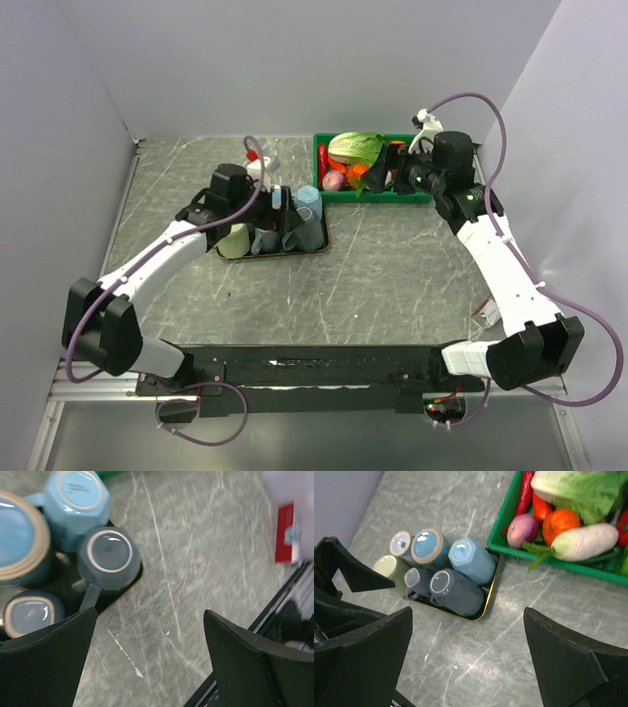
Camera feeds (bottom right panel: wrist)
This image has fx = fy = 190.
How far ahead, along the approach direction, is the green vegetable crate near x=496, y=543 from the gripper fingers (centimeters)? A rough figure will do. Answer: Around 28 centimeters
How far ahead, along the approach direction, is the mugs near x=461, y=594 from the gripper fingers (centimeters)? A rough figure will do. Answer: Around 16 centimeters
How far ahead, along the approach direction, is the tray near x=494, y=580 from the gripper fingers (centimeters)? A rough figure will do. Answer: Around 21 centimeters
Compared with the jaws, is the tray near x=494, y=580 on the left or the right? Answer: Right
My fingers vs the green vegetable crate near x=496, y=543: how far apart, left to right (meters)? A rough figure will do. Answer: Right: 0.05 meters
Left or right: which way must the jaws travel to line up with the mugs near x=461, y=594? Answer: Left
